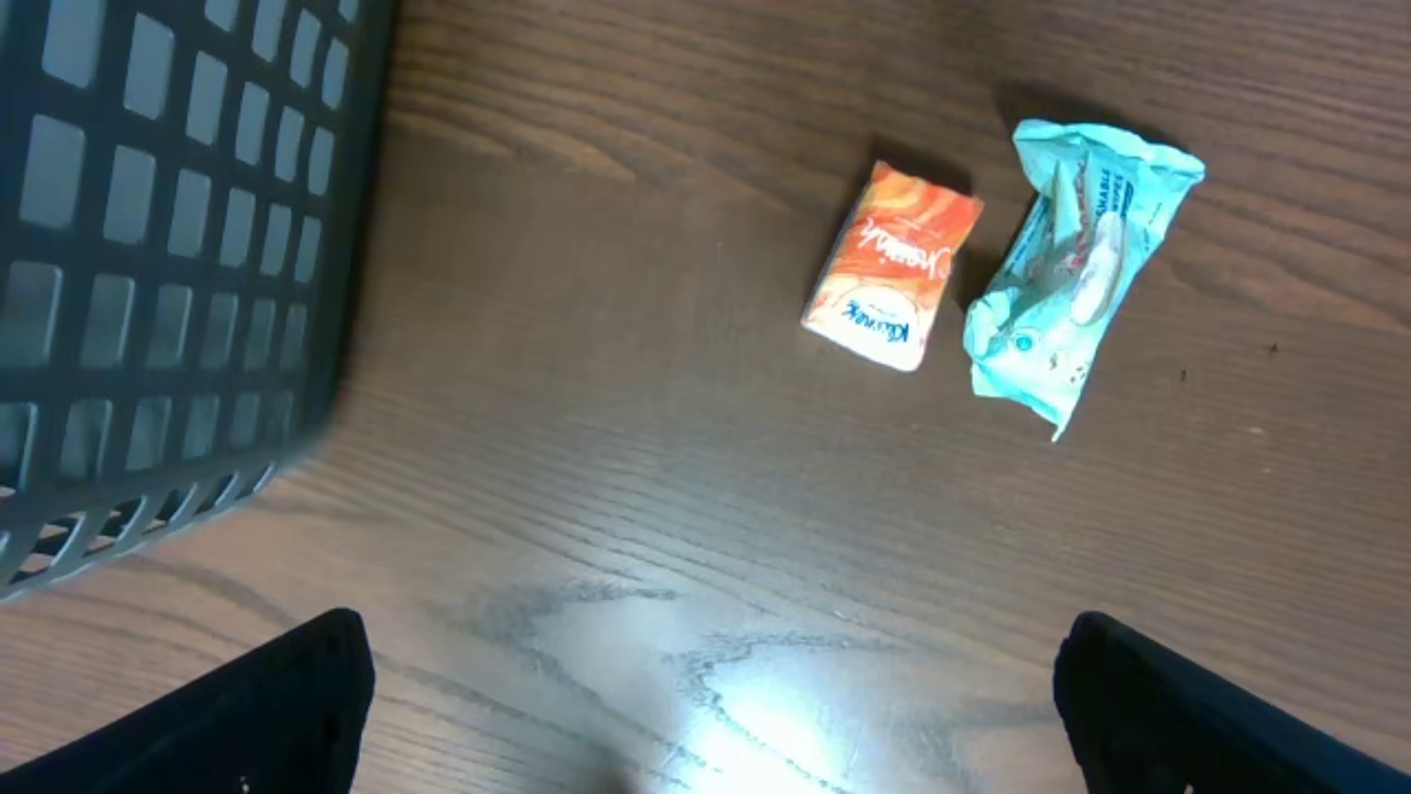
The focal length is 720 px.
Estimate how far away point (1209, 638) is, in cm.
30.8
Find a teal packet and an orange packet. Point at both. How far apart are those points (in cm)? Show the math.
Teal packet: at (1114, 179), depth ≈ 26.9 cm
Orange packet: at (874, 305), depth ≈ 28.8 cm
Difference in the image plane ≈ 9.8 cm
Depth difference = 28.8 - 26.9 = 1.9 cm
Distance = √(difference in the image plane² + depth difference²) = √(9.8² + 1.9²) = 10.0 cm
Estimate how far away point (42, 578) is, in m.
0.204
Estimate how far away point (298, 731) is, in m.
0.080
